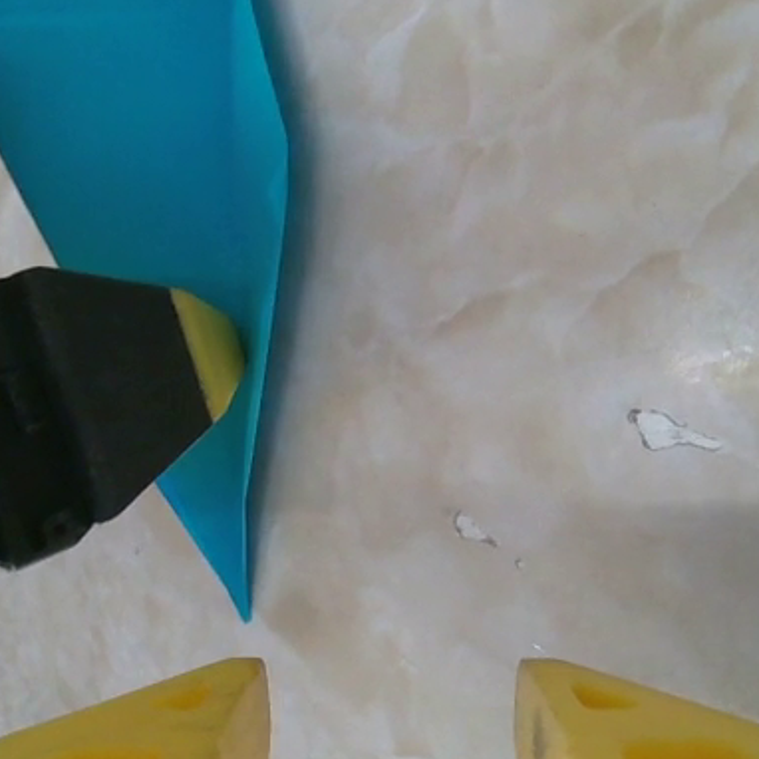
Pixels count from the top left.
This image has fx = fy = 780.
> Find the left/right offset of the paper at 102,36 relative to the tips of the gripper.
8.1 cm left
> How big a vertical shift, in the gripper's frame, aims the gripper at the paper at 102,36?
7.0 cm up
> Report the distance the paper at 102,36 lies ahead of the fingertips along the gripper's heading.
17.7 cm
